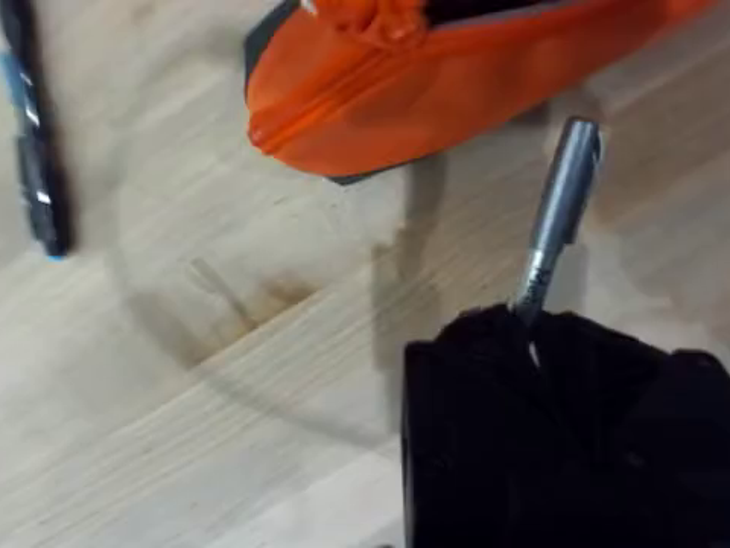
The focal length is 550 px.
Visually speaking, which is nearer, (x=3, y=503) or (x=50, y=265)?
(x=50, y=265)

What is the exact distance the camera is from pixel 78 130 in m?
0.26

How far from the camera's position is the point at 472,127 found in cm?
21.2

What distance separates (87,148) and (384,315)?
0.16m

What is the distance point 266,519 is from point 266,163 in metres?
0.20

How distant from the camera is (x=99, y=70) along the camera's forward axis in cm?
25.4

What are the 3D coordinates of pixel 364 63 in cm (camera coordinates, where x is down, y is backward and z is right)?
(-6.2, -16.3, 0.0)

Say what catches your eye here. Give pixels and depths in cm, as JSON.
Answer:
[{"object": "bag", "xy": [411, 92], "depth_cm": 18.0}]

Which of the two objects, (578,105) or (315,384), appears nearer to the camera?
(578,105)

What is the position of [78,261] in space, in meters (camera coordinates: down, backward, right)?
(-0.006, -0.278, -0.140)

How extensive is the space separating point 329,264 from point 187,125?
0.09 m

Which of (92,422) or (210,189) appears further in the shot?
(92,422)

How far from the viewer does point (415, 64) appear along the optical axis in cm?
16.7

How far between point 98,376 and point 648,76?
0.31 metres

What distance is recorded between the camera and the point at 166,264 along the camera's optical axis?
0.28 m

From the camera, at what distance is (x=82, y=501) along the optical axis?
1.028 feet

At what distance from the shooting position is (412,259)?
0.28 meters

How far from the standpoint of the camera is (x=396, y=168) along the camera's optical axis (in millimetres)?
264
